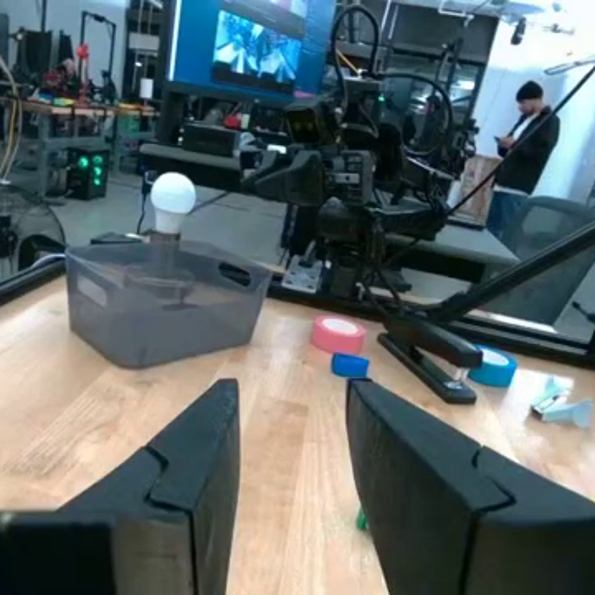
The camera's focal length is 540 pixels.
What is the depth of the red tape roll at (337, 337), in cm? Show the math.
Physical size ≈ 5.8 cm
Edge pixels: (312, 330), (363, 340)
Apparent size = √((363 - 312)² + (340 - 330)²) = 52 px
Distance from the camera = focal length × physical size / apparent size = 540 × 5.8 / 52 = 60.2 cm
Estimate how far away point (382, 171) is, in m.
0.690
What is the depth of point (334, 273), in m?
0.762
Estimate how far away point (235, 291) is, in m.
0.640
